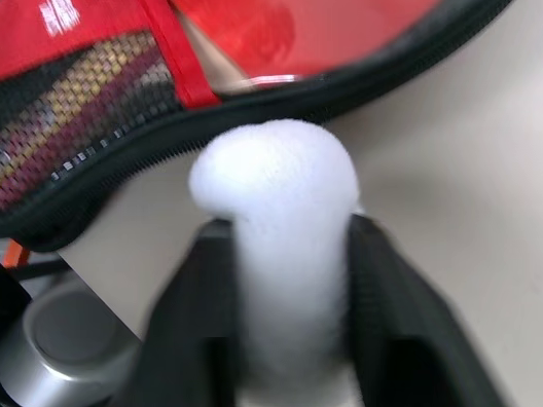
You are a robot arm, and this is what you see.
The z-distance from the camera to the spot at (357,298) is 7.0 cm.
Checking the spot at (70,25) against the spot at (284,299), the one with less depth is the spot at (284,299).
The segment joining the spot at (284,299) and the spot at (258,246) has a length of 1.0 cm.
